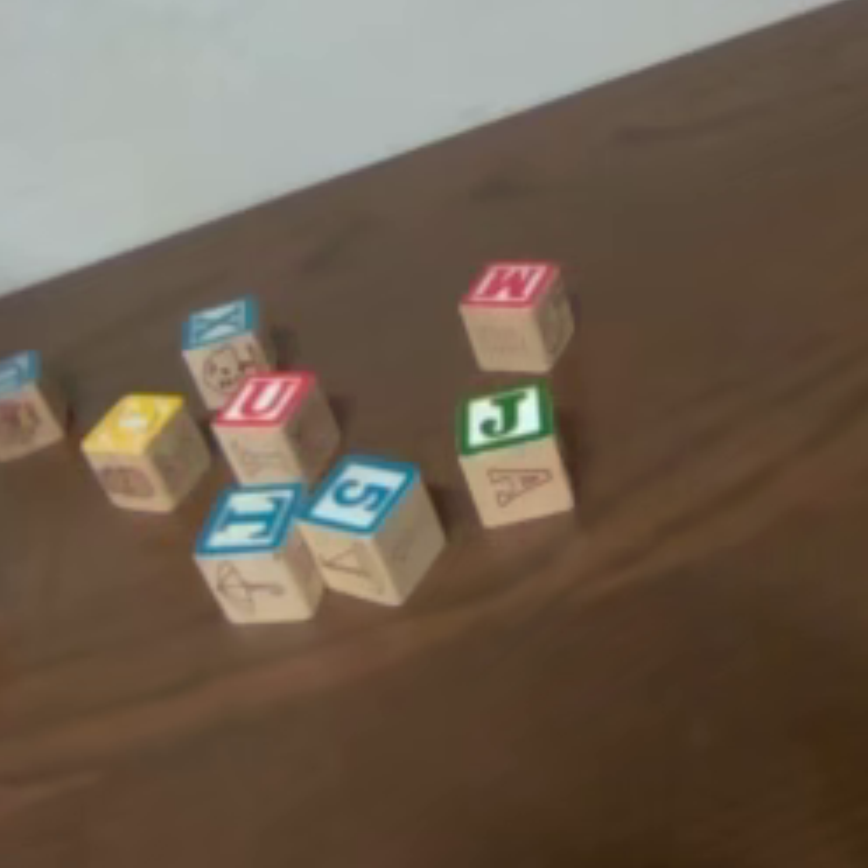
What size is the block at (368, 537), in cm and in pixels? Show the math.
Actual size ≈ 4.4 cm
Opposite edges: (338, 588), (412, 465)
Apparent size = √((412 - 338)² + (588 - 465)²) = 144 px
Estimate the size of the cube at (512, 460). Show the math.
Actual size ≈ 4.0 cm
Opposite edges: (498, 394), (526, 521)
Apparent size = √((526 - 498)² + (521 - 394)²) = 130 px
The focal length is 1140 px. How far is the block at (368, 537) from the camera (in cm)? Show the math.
Depth = focal length × actual size / apparent size = 1140 × 4.4 / 144 = 34.8 cm
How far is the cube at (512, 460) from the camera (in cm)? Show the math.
Depth = focal length × actual size / apparent size = 1140 × 4.0 / 130 = 35.1 cm
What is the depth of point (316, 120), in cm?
61.1
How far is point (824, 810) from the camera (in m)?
0.250
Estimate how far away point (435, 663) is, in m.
0.318
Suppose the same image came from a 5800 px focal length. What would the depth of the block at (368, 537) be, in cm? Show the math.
Depth = focal length × actual size / apparent size = 5800 × 4.4 / 144 = 177.2 cm
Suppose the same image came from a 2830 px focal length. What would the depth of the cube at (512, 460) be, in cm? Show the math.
Depth = focal length × actual size / apparent size = 2830 × 4.0 / 130 = 87.1 cm
